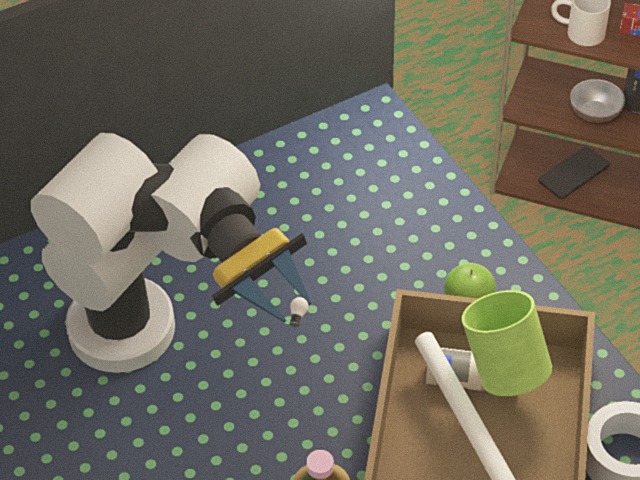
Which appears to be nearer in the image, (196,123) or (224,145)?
(224,145)

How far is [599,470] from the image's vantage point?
1.821 meters

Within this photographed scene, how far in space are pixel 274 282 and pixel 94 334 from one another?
26.3cm

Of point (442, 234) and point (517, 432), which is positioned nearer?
point (517, 432)

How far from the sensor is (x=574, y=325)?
1.938 meters

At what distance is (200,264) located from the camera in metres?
2.086

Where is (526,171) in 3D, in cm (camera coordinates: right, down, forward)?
(44.0, -14.6, 315.1)

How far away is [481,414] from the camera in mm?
1911

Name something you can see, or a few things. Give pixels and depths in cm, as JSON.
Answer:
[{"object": "mug", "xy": [508, 348], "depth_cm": 179.5}]

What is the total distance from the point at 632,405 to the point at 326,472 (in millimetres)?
443

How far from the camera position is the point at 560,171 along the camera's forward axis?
313.8 cm

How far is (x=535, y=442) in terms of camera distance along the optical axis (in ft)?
6.175

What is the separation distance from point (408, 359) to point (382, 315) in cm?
8.3

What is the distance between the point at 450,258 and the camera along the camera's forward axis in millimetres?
2083

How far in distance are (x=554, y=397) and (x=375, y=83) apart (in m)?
0.624

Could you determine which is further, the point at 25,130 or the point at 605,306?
the point at 605,306

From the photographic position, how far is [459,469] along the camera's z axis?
185.9cm

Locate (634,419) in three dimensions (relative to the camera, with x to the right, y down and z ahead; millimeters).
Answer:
(396, 226, 1864)
